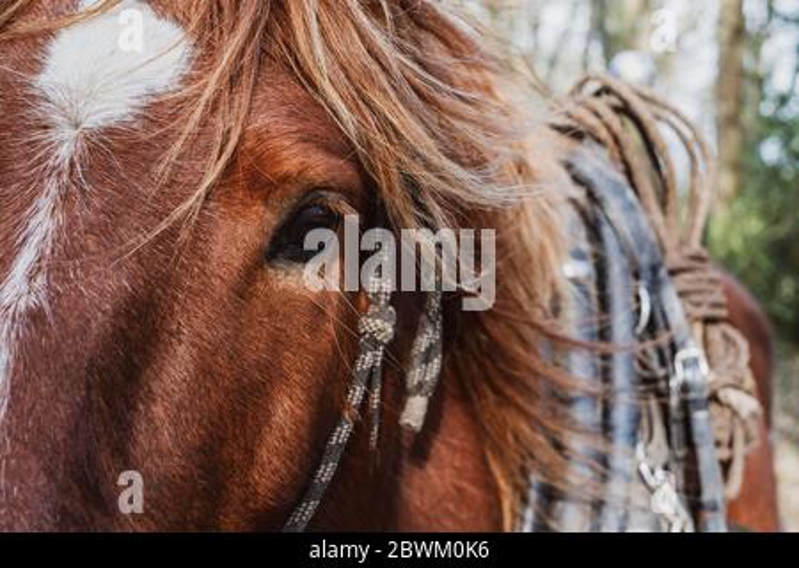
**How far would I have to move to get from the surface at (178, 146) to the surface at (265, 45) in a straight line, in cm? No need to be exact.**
about 13 cm

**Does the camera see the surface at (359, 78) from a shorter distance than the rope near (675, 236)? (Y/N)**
Y

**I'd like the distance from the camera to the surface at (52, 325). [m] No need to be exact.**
about 0.92 m

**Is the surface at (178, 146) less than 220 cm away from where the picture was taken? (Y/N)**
Y

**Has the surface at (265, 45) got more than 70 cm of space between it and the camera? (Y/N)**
Y

